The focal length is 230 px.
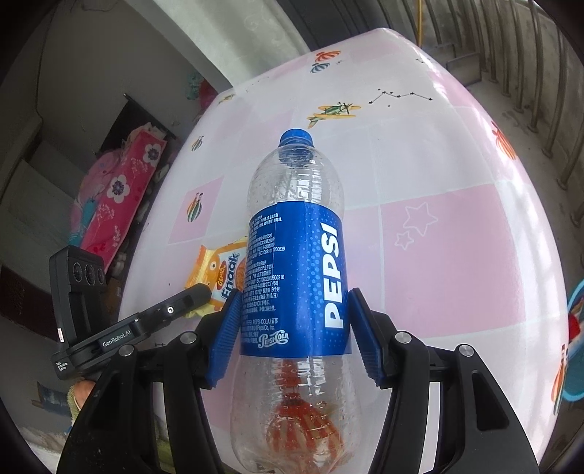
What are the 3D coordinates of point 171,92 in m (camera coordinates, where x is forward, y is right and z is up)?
(1.328, -1.020, 1.214)

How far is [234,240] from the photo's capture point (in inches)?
8.12

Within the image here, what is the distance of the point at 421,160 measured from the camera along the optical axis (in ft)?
0.508

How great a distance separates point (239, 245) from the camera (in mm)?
199

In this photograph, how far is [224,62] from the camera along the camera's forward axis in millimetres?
644

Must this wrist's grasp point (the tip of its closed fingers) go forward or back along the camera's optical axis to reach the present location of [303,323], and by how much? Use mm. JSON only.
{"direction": "back", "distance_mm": 38}

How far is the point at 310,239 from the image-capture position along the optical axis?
0.351ft

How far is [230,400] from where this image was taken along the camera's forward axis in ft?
0.455

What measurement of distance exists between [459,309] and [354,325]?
67 millimetres

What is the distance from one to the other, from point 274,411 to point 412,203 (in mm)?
152

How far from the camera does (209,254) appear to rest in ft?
0.702

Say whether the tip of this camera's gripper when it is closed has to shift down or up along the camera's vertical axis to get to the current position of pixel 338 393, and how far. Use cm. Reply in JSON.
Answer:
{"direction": "down", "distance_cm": 3.2}

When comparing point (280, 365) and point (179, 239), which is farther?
point (179, 239)

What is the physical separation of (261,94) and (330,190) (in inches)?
13.32

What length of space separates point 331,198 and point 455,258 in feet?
0.289

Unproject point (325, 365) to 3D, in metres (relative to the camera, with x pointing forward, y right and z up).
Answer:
(0.087, 0.013, -0.054)

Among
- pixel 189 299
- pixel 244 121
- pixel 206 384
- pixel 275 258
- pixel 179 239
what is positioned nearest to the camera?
pixel 206 384

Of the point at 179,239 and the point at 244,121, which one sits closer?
the point at 179,239

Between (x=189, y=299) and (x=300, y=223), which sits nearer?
(x=300, y=223)

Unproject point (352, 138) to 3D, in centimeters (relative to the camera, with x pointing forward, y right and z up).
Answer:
(19.8, 5.3, 10.0)

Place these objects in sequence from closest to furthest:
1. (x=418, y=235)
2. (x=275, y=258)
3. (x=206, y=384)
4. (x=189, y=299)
(x=206, y=384)
(x=275, y=258)
(x=418, y=235)
(x=189, y=299)

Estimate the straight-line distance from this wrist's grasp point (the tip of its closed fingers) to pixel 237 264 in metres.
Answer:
0.082

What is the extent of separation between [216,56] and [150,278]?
845 millimetres

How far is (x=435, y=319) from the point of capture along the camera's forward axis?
108 millimetres

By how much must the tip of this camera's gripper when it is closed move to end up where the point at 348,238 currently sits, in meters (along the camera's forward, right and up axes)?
(0.027, 0.035, 0.039)

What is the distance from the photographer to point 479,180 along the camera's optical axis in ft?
0.411

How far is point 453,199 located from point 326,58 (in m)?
0.384
